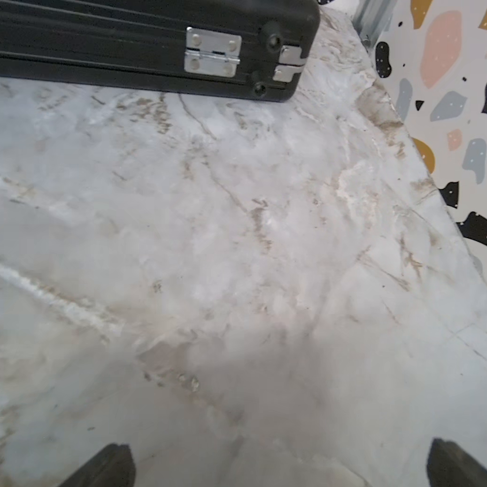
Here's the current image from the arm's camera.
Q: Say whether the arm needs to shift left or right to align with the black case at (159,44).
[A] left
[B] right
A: [A]
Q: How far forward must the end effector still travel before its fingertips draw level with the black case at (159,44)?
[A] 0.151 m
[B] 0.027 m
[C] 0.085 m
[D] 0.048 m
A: [A]
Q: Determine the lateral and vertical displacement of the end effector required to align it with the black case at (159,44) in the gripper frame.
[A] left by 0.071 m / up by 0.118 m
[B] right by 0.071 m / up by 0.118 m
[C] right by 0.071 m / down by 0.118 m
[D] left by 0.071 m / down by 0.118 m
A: [A]
